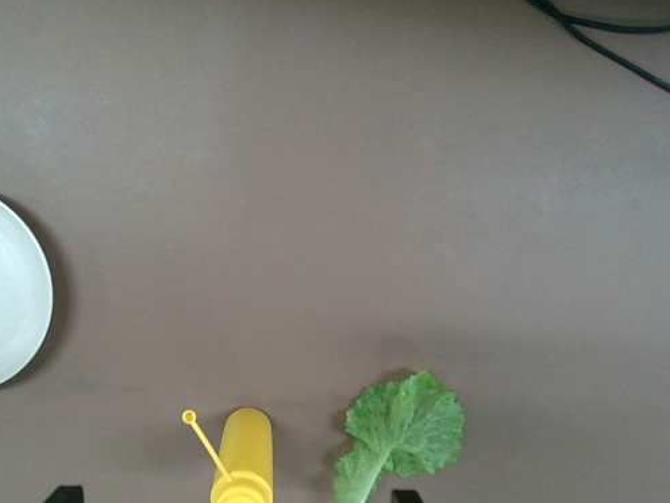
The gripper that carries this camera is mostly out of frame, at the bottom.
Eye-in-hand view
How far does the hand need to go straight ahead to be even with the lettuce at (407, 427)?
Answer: Approx. 0.336 metres.
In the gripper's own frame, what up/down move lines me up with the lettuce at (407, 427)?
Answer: Go 0.094 metres down.
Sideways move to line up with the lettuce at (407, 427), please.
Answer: Should be 0.142 metres to the right.
